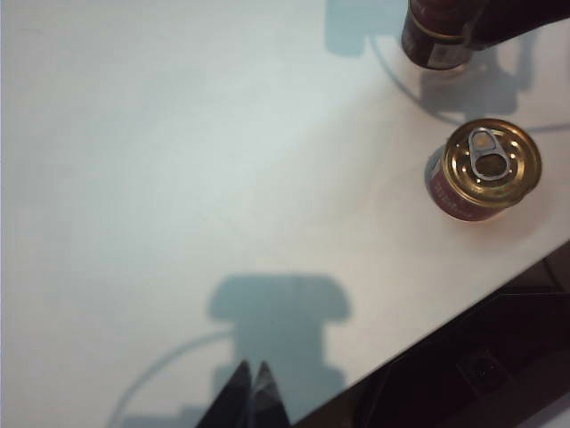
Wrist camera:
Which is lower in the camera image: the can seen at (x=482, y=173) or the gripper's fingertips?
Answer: The gripper's fingertips
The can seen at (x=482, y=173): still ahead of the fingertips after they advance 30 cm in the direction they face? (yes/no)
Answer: No
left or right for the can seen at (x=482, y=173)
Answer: Right
